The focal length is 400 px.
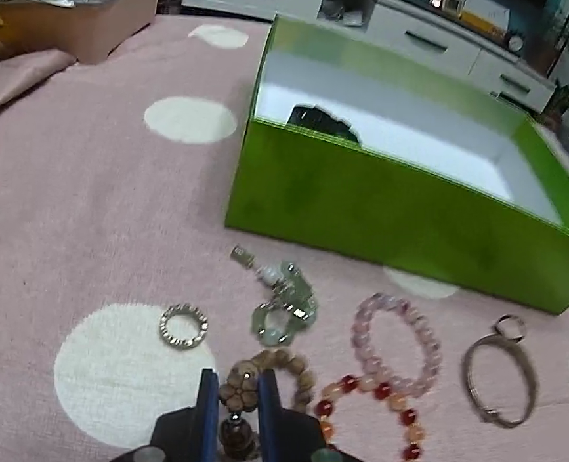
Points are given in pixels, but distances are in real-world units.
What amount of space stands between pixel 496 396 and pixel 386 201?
13.2 centimetres

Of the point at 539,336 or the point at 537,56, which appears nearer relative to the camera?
the point at 539,336

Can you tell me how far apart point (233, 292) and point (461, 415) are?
140mm

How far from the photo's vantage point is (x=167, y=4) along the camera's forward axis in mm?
1655

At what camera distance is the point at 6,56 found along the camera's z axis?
0.940 ft

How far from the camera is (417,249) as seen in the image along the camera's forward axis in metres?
0.230

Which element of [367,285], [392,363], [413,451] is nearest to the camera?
[413,451]

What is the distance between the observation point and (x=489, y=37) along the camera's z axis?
1.766m

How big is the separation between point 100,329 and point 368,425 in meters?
0.132

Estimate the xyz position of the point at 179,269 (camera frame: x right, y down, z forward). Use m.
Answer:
(-0.053, 0.019, 0.200)

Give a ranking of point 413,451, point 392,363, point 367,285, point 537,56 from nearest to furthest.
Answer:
1. point 413,451
2. point 392,363
3. point 367,285
4. point 537,56

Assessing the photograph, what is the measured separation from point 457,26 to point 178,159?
1.946m

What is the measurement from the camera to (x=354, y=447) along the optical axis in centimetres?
16.0

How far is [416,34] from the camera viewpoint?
5.613 feet

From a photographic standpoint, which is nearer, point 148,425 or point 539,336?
point 148,425

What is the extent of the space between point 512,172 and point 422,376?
281 mm

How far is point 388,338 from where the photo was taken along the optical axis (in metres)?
0.207

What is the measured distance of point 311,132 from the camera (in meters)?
0.184

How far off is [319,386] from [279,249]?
0.082 metres

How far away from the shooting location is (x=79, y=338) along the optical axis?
0.519 ft

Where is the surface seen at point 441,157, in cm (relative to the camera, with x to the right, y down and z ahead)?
(15.4, -7.5, 37.2)

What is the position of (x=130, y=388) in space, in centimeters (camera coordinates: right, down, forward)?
(-6.4, 6.6, 15.1)

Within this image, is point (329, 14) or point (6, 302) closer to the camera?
point (6, 302)
